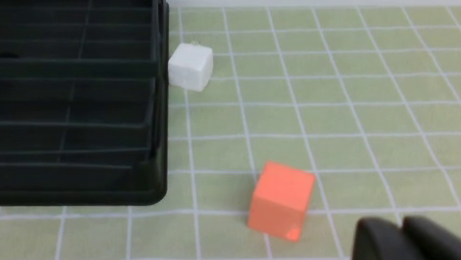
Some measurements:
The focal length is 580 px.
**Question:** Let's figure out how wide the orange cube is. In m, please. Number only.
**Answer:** 0.039

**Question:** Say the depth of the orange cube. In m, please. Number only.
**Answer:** 0.419

